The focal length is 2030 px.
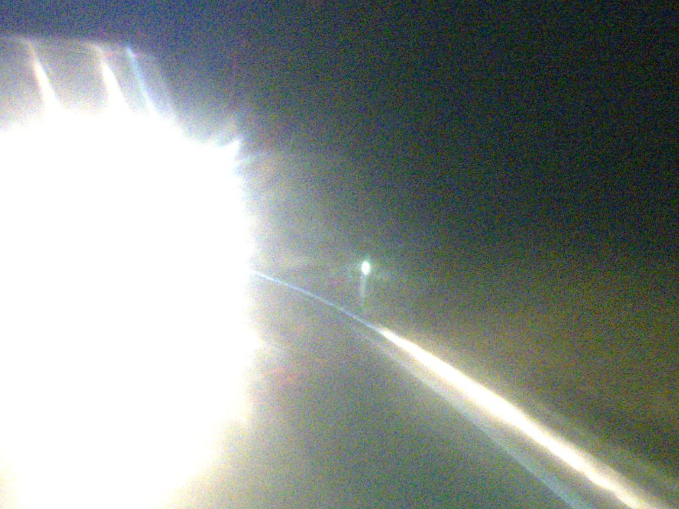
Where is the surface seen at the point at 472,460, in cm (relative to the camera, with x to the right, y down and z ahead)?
(91, 140, 1395)

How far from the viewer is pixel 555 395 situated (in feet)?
61.7

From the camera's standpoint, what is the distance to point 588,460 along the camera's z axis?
1370cm

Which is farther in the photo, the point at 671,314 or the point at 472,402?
the point at 671,314

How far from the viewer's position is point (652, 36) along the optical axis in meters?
35.5

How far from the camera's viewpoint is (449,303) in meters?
38.2

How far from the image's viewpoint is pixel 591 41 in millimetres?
45603

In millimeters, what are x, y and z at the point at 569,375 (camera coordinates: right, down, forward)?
(2516, 1306, 22166)

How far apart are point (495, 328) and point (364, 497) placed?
18.6 m

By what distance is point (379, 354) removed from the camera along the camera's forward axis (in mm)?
25757

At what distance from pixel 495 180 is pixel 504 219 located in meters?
0.97

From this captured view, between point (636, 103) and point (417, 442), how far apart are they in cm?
2291

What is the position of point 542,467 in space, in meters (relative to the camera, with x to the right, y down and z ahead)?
(1.38, 1.44, 13.80)

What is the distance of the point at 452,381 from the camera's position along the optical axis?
70.8 feet

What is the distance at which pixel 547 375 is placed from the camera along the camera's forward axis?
71.6 ft

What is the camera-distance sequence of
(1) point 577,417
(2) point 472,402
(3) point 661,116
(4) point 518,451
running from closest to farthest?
(4) point 518,451 → (1) point 577,417 → (2) point 472,402 → (3) point 661,116

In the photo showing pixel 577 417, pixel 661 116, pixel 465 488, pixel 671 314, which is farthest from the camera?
pixel 661 116

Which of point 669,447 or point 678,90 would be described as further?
point 678,90

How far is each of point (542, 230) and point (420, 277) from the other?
4946 millimetres

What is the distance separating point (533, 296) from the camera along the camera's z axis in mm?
32370

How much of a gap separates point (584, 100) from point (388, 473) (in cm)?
3369

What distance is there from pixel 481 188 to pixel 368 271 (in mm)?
10039

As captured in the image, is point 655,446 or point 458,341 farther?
point 458,341
